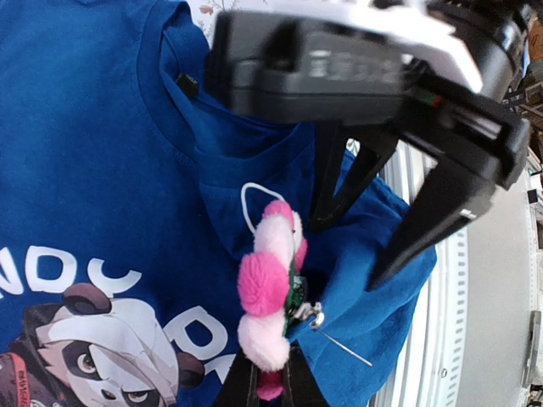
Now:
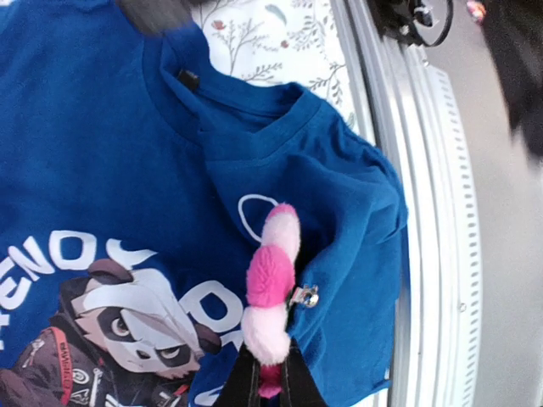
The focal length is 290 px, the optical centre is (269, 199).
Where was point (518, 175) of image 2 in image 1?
[509, 242]
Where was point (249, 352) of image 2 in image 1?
on the gripper
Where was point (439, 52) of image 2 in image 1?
hidden
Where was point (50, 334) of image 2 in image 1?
[9, 360]
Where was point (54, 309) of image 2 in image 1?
[16, 334]
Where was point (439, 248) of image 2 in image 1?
[428, 313]
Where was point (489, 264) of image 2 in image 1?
[472, 331]
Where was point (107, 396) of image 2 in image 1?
out of view
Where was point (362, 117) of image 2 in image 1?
hidden
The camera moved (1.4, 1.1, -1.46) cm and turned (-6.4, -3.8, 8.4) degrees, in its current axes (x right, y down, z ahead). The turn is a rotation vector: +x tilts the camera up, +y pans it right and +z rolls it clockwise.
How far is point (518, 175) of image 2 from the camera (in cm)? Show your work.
Same point in image 1: (509, 242)
Lens distortion: too large to triangulate
Estimated depth: about 34.9 cm
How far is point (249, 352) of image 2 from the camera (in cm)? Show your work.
Same point in image 1: it moves with the camera, so can't triangulate
Estimated depth: about 7.8 cm
